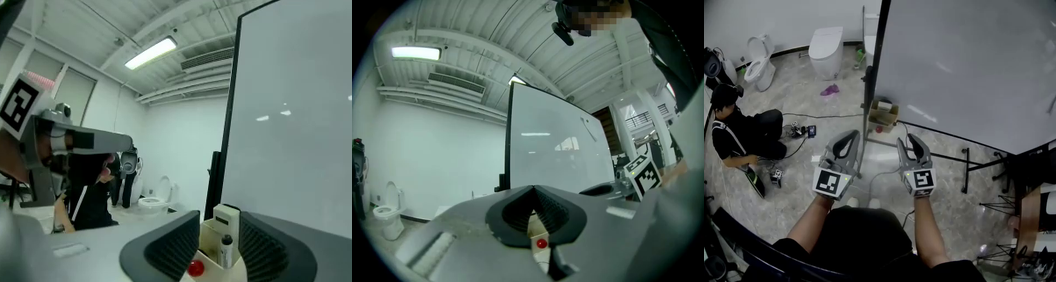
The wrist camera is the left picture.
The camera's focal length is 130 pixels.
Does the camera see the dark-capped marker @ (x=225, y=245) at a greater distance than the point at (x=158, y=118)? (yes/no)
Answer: no
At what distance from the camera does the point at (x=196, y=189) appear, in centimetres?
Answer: 270.1
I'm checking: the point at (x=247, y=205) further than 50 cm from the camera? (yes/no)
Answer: no
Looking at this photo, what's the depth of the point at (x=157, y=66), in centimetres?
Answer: 281.1
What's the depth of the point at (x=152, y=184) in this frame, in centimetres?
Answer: 373.6
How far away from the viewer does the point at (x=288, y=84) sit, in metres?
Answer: 0.207
